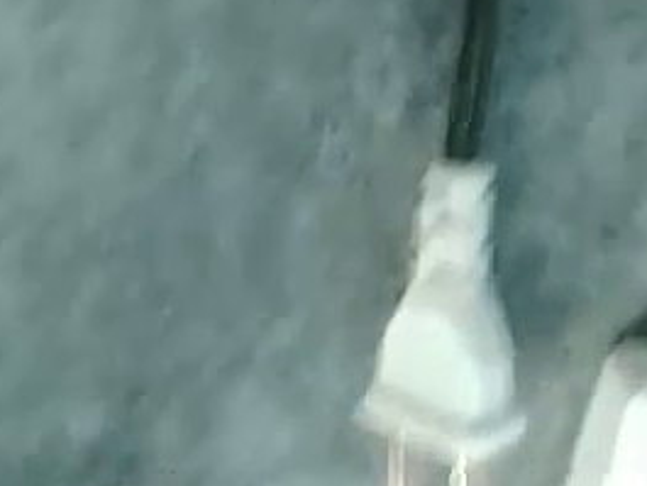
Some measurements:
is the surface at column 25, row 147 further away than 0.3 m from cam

no

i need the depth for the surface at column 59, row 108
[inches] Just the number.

6.3

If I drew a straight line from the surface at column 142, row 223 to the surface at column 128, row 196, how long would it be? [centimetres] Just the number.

0.5

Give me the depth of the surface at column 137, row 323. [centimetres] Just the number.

17.3

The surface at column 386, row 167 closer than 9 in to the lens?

yes

